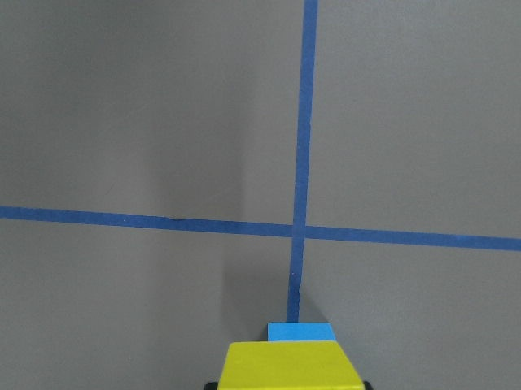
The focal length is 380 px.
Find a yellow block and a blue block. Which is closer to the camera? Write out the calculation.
Yellow block: pixel (288, 367), depth ≈ 15.2 cm
Blue block: pixel (300, 331), depth ≈ 29.0 cm
Depths: 15.2 < 29.0
Closer to the camera: yellow block
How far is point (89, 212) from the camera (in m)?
0.297
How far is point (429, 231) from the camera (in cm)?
29.4
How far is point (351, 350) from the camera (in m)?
0.306
